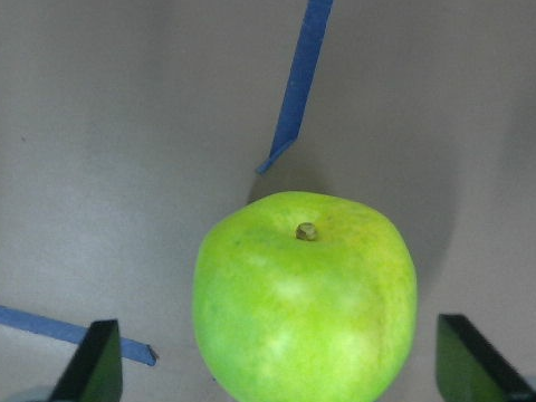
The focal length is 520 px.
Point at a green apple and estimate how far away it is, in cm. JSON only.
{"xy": [305, 308], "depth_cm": 16.0}
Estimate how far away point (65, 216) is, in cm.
24.0
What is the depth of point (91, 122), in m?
0.23
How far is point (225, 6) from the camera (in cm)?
21.7
